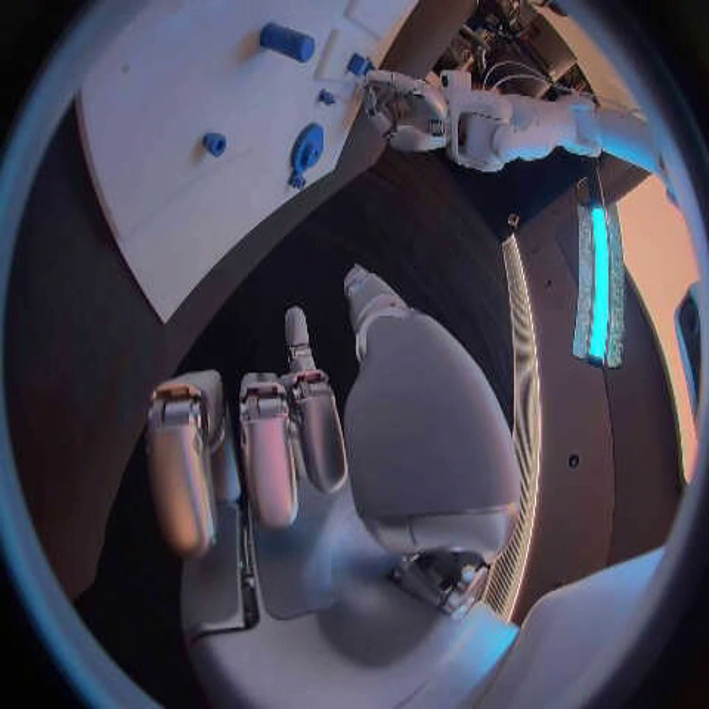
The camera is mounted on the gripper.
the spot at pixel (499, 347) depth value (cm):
150.5
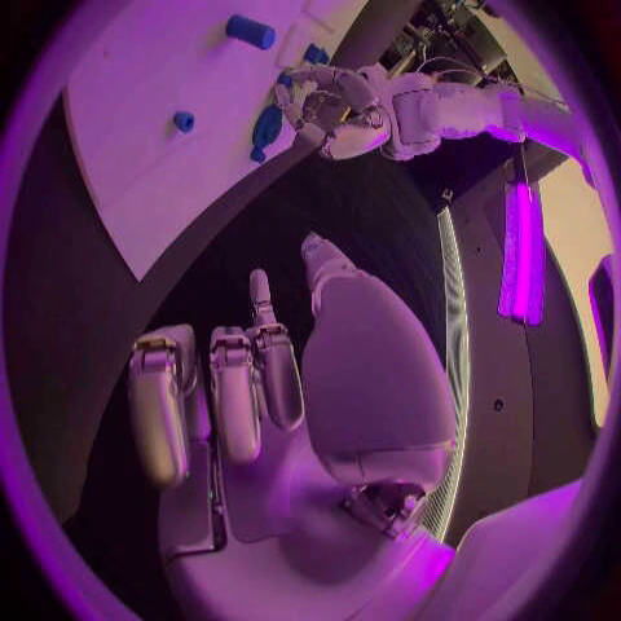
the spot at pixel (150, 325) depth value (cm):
22.3
